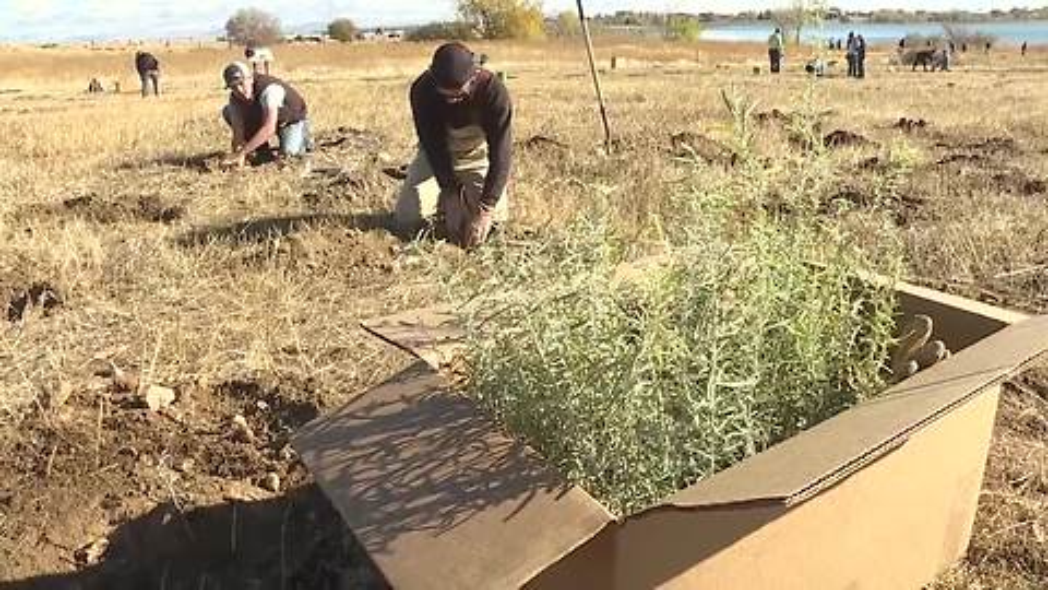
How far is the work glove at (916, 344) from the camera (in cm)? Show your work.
Edge pixels: (891, 380), (950, 351)
Physical size ≈ 15.2 cm
Size in pixels = √((950 - 891)² + (380 - 351)²) = 66 px
Focal length ≈ 990 px
Depth = focal length × physical size / size in pixels = 990 × 15.2 / 66 = 228.0 cm
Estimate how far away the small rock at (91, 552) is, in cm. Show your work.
Edge pixels: (74, 560), (109, 544)
Physical size ≈ 10.6 cm
Size in pixels = √((109 - 74)² + (560 - 544)²) = 38 px
Depth = focal length × physical size / size in pixels = 990 × 10.6 / 38 = 276.2 cm
